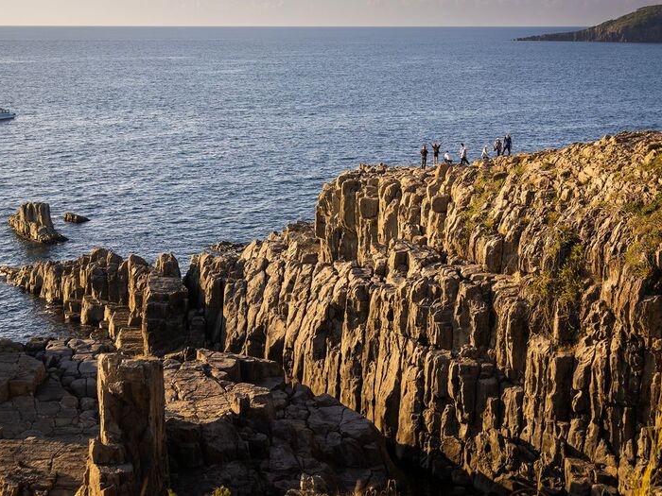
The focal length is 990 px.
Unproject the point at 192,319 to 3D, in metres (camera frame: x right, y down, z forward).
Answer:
(-9.88, 5.12, 70.49)

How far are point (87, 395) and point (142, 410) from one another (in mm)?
12500

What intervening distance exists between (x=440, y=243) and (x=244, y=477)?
23.3m

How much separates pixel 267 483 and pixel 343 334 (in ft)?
55.9

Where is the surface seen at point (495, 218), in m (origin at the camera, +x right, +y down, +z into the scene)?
(9.76, -1.74, 59.08)

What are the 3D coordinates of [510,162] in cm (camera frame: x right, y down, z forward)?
(1216, -578, 6743)

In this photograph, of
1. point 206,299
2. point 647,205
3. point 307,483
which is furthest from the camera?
point 206,299

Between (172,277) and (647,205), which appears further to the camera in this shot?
(172,277)

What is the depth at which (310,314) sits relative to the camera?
2477 inches

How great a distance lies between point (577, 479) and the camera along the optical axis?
47894 millimetres

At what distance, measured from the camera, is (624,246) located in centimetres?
5135

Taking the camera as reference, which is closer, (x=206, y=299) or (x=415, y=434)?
(x=415, y=434)

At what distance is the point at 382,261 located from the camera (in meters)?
62.0

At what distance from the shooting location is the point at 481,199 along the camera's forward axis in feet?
203

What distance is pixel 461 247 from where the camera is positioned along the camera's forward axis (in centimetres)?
5990

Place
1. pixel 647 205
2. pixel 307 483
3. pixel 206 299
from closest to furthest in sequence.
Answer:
pixel 307 483, pixel 647 205, pixel 206 299

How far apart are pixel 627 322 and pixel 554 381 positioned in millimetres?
4638

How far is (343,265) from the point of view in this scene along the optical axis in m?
64.8

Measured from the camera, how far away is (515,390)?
2039 inches

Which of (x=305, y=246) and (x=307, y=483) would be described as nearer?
(x=307, y=483)

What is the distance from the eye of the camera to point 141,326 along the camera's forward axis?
72869 millimetres

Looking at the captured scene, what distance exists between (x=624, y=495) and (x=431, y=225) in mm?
22228

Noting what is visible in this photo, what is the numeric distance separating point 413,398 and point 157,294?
958 inches
